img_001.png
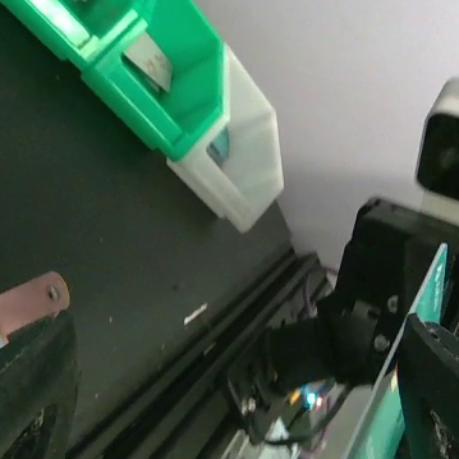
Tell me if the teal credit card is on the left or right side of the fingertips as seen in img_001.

right

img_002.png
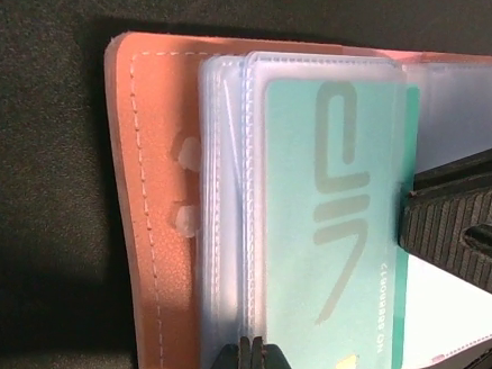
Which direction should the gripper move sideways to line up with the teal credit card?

right

